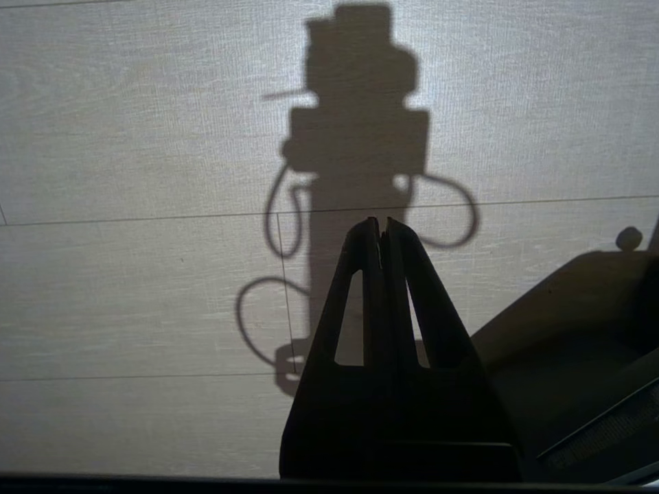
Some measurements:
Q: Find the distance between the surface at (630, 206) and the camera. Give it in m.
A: Around 0.44 metres
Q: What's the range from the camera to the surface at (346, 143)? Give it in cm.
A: Around 42 centimetres
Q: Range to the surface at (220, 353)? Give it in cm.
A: Around 52 centimetres
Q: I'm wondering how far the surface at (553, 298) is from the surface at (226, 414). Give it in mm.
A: Around 409 millimetres
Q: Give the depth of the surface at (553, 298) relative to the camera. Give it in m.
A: Around 0.48 metres
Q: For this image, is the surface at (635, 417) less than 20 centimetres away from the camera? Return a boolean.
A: False
